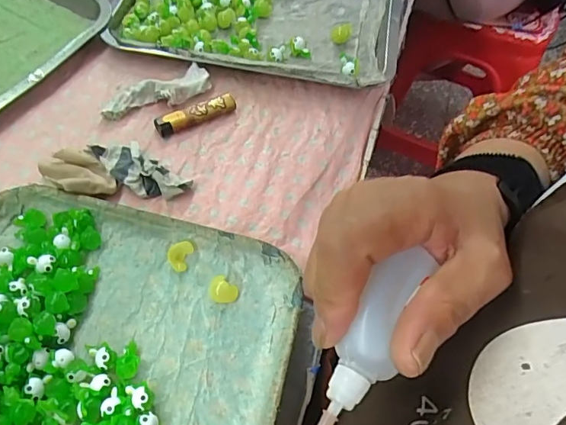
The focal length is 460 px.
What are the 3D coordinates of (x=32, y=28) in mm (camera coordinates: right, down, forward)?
(-275, -201, 484)

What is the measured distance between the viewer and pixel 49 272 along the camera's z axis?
1.025ft

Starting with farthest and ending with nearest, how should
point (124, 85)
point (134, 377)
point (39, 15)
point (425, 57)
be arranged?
point (425, 57) > point (39, 15) > point (124, 85) > point (134, 377)

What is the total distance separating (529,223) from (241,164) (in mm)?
245

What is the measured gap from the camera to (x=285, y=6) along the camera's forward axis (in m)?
0.55

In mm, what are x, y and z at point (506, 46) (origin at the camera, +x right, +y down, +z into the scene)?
(458, -341, 1055)

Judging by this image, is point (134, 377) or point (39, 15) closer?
point (134, 377)

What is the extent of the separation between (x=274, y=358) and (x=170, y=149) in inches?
8.65

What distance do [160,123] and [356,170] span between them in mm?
190

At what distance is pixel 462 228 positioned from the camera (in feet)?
0.75

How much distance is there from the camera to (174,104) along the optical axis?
0.44 meters

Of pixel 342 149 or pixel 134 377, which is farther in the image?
pixel 342 149

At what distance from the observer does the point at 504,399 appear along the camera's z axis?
0.23 metres

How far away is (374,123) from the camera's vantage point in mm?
484

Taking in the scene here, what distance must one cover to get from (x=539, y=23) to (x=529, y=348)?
1019 mm

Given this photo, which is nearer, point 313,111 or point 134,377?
point 134,377

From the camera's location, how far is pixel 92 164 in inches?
15.32

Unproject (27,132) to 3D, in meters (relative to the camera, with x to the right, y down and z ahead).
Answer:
(-0.240, -0.076, 0.408)

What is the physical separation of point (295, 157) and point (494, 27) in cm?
79.4

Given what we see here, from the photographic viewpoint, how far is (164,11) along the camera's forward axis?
1.649ft

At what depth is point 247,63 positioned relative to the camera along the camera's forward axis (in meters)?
0.47

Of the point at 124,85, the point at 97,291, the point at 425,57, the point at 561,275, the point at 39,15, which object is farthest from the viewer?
the point at 425,57

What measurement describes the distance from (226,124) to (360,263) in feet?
0.95
